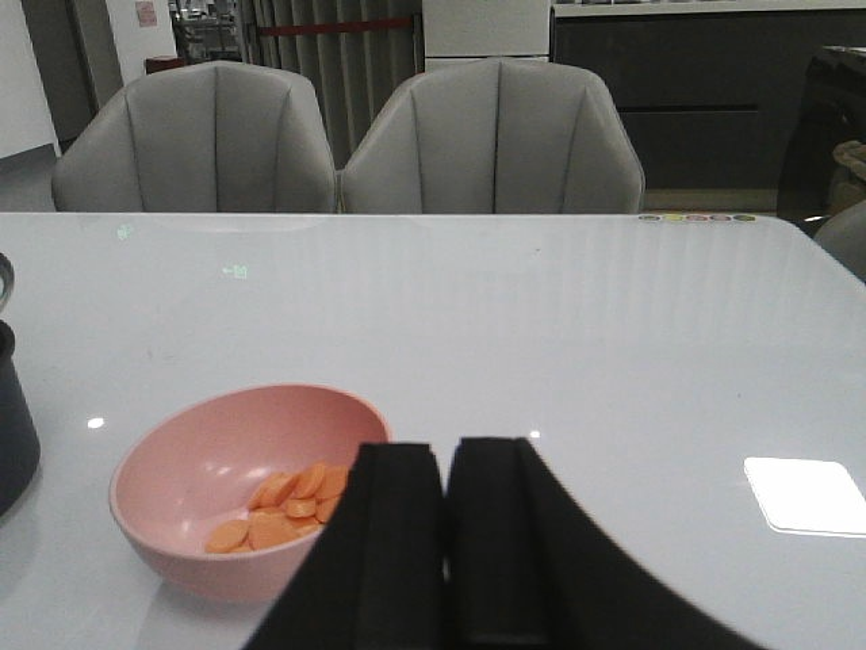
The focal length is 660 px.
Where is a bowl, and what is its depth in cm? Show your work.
Pixel: (187, 480)
Edge pixels: (165, 577), (301, 384)
Size in pixels = √((301 − 165)² + (577 − 384)²) = 236 px
Physical size ≈ 12.8 cm
Depth = focal length × physical size / size in pixels = 660 × 12.8 / 236 = 35.8 cm
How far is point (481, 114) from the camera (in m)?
1.143
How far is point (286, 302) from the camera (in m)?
0.645
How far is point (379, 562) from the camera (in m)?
0.080
